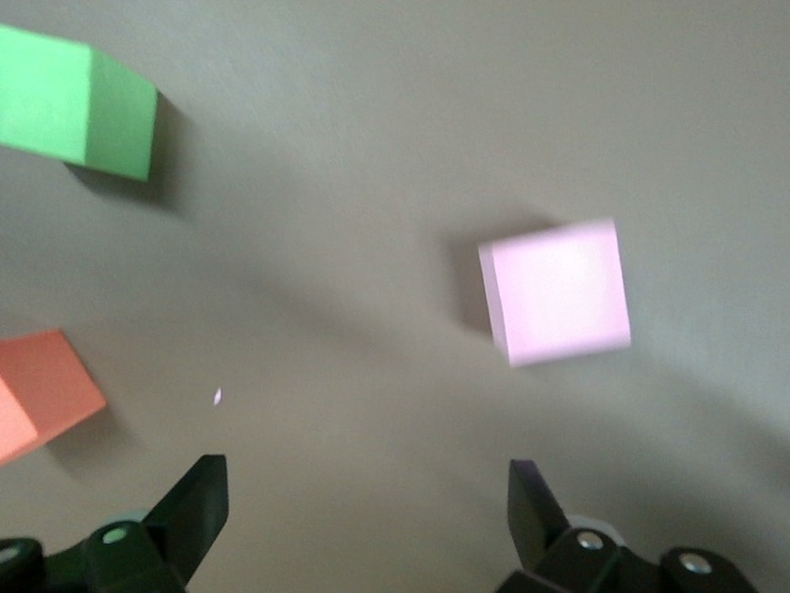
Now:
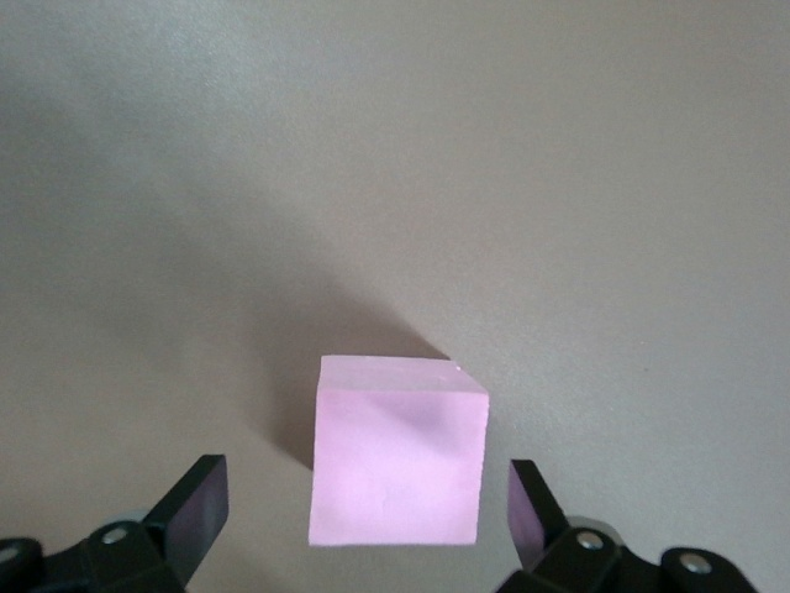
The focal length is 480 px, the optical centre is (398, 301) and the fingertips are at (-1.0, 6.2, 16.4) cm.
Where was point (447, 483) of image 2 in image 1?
[599, 295]
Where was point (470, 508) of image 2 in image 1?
[621, 308]
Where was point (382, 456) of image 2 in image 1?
[547, 289]
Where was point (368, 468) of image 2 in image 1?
[540, 299]
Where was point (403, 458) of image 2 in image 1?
[563, 285]
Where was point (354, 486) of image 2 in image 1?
[534, 312]
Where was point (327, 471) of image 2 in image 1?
[513, 307]
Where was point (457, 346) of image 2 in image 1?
[581, 212]
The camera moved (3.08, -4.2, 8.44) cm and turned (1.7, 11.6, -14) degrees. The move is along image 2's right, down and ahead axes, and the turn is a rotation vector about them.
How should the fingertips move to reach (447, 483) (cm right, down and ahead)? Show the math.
Match in image 1: (599, 295)
Lens distortion: small
Without the rotation = (599, 295) rotated by (-1.7, -11.6, 14) degrees = (488, 344)
Shift in y = 344 - 483 = -139 px
Pixels from centre = 344 - 301 = 43 px
Depth = (focal length × move down - pixels from centre × move ahead) / shift = (480 × (-4.2) - 43 × 8.44) / (-139) = (-2016 - 362.92) / (-139) = -2378.92 / (-139) = 17.1 cm
Right of the camera = (x - centre x) × depth / focal length = (447 - 398) × 17.1 / 480 = 1.7 cm
Down from the camera = (y - centre y) × depth / focal length = (483 - 301) × 17.1 / 480 = 6.5 cm
Offset = (right, down, depth) - fingertips = (1.7, 6.5, 17.1) - (-1.0, 6.2, 16.4) = (2.7, 0.3, 0.7) cm
Is that point where the fingertips would close? maybe
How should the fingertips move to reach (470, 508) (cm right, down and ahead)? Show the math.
Match in image 1: (621, 308)
Lens distortion: small
Without the rotation = (621, 308) rotated by (-1.7, -11.6, 14) degrees = (504, 360)
Shift in y = 360 - 508 = -148 px
Pixels from centre = 360 - 301 = 59 px
Depth = (focal length × move down - pixels from centre × move ahead) / shift = (480 × (-4.2) - 59 × 8.44) / (-148) = (-2016 - 497.96) / (-148) = -2513.96 / (-148) = 17.0 cm
Right of the camera = (x - centre x) × depth / focal length = (470 - 398) × 17.0 / 480 = 2.5 cm
Down from the camera = (y - centre y) × depth / focal length = (508 - 301) × 17.0 / 480 = 7.3 cm
Offset = (right, down, depth) - fingertips = (2.5, 7.3, 17.0) - (-1.0, 6.2, 16.4) = (3.5, 1.1, 0.6) cm
Is that point where the fingertips would close? maybe
